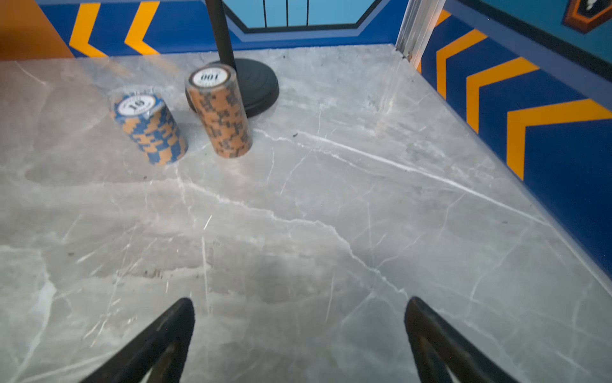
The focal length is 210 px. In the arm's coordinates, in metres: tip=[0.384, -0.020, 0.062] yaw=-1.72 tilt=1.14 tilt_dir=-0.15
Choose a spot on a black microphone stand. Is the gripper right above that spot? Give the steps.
Black microphone stand: at (252, 86)
Spot straight below the gripper: (296, 325)
Offset right in the picture ≈ -0.051 m
Offset up in the picture ≈ 0.226 m
Picture right, in the arm's axes = (cos(yaw), sin(yaw)) = (cos(-1.72), sin(-1.72)) = (-0.149, -0.989)
Picture up, in the arm's axes = (-sin(yaw), cos(yaw)) = (0.989, -0.149)
Move = offset right · picture right + offset up · picture up = -0.051 · (-0.149, -0.989) + 0.226 · (0.989, -0.149) = (0.231, 0.017) m
Goal = tip + move = (0.384, -0.020) + (0.231, 0.017) = (0.615, -0.003) m
Distance to move = √(0.231² + 0.017²) = 0.232 m
Lined up (within 0.02 m)? 0.232 ≥ 0.02, so no
